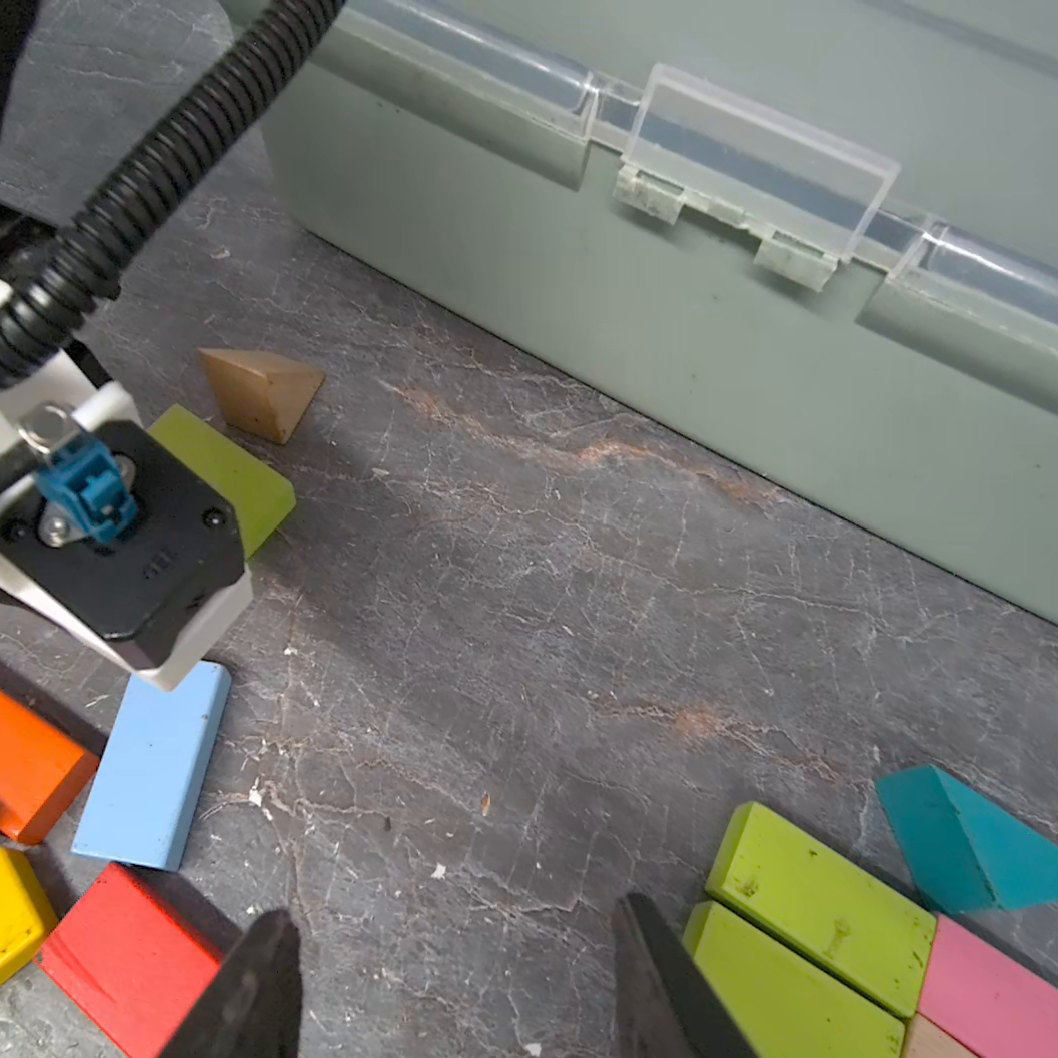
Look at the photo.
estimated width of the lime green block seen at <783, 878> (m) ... 0.031
